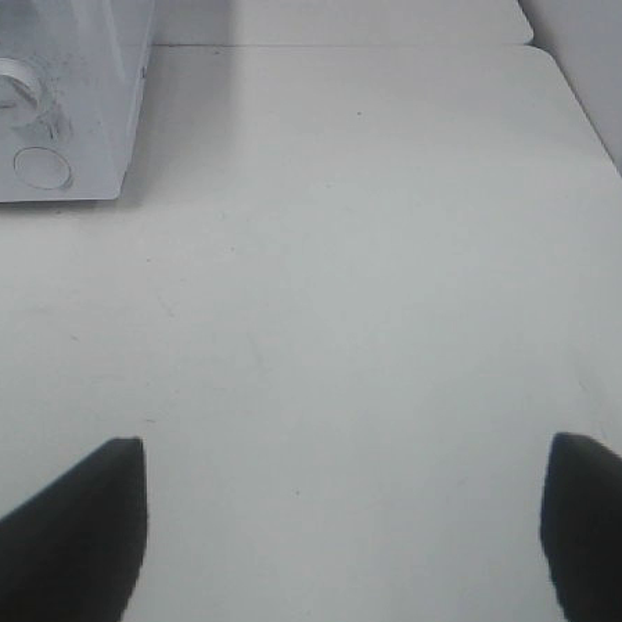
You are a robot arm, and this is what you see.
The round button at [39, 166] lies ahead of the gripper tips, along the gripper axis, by 38 cm.
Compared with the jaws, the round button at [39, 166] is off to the left.
